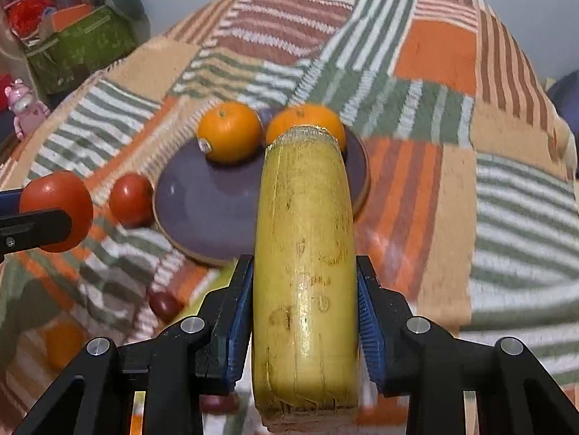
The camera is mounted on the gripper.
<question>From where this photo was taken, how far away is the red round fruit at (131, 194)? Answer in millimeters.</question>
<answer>245 mm</answer>
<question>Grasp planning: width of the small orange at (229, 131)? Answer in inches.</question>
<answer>2.4 in</answer>
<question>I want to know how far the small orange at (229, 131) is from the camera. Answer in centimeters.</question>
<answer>27.9 cm</answer>
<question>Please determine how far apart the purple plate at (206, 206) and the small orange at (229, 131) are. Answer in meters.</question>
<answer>0.070 m</answer>
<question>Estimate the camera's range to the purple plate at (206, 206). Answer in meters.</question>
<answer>0.268 m</answer>
